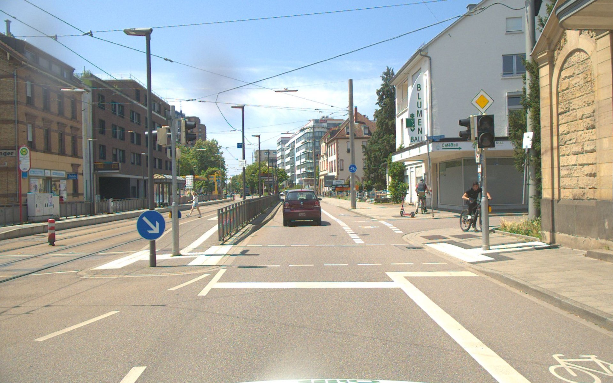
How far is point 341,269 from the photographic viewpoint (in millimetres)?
10090

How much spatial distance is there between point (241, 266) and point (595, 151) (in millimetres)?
7622

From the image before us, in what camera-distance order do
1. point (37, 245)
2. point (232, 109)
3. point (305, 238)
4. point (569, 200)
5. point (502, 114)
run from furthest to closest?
point (502, 114) > point (232, 109) > point (37, 245) > point (305, 238) > point (569, 200)

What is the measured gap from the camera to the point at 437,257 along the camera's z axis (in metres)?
11.8

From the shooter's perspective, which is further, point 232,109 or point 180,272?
point 232,109

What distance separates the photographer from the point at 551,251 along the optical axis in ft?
36.7

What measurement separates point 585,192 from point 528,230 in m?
3.00

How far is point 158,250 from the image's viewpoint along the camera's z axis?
562 inches

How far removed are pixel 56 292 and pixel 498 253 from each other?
29.3 ft

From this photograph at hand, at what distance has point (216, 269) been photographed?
1020 cm

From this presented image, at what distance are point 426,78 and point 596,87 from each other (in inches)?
962

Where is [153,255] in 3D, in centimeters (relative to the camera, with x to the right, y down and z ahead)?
(-393, 160, 1283)

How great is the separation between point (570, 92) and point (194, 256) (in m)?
9.30

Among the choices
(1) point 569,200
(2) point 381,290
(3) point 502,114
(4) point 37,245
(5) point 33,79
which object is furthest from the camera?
(5) point 33,79

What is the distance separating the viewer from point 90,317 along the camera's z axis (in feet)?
21.0

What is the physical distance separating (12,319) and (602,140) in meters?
10.5

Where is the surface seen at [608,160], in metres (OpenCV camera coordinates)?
(5.77, -0.52, 10.04)

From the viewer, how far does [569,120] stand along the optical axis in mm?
11631

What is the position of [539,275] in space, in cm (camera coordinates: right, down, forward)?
(376, 138, 852)

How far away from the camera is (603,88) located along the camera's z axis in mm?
10148

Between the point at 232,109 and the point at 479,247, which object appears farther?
the point at 232,109

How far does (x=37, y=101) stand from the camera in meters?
46.8

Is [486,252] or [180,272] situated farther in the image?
[486,252]
